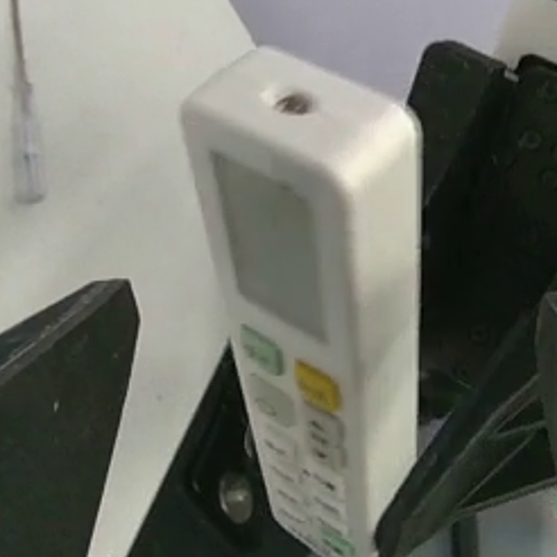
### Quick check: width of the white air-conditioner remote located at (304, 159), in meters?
Something like 0.039 m.

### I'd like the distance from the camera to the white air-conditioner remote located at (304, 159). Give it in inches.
Looks like 5.2 in.

